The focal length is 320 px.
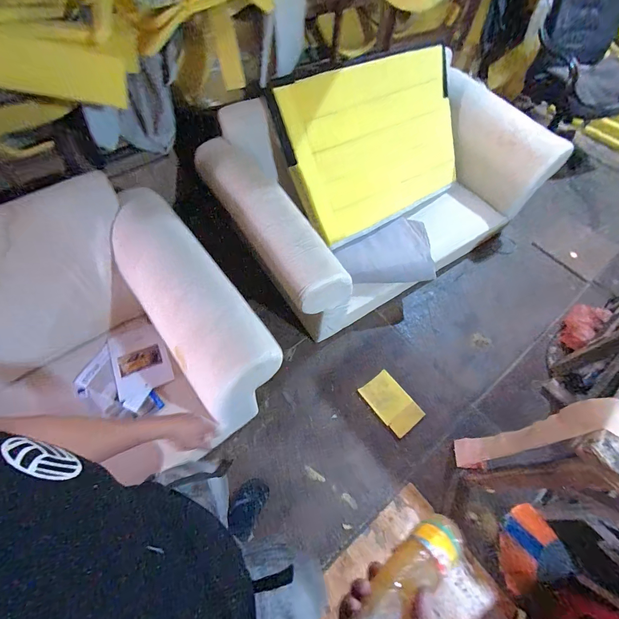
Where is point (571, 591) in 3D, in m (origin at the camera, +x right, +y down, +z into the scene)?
(0.827, 0.891, 1.009)

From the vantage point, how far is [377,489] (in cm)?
129.0

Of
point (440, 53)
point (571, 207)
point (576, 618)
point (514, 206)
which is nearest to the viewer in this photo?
point (576, 618)

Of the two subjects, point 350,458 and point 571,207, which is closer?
point 350,458

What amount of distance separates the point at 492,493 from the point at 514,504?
69 mm

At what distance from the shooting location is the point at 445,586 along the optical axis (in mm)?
1154

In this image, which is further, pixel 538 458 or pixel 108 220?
pixel 108 220

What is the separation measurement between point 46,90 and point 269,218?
31.70 inches

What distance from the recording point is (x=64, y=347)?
1269 millimetres

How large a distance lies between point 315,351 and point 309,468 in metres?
0.52

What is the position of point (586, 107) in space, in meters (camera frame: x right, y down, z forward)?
(1.765, -1.284, 2.033)

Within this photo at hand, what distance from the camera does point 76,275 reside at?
3.924 feet

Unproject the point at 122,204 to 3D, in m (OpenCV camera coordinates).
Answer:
(-0.672, -0.377, 1.151)

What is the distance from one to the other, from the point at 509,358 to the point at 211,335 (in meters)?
1.45

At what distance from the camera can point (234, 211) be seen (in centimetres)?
132.3

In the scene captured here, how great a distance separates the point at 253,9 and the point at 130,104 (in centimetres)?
54.9

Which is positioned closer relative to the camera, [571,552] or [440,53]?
[571,552]

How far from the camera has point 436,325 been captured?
5.489 feet

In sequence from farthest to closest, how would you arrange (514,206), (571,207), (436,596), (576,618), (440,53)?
(571,207)
(514,206)
(440,53)
(436,596)
(576,618)

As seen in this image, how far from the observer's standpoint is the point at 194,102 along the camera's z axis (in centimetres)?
132.2

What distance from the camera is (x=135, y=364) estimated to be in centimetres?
127.4

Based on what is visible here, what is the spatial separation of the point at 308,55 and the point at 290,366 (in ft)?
5.09

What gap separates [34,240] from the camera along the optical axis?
3.528 feet
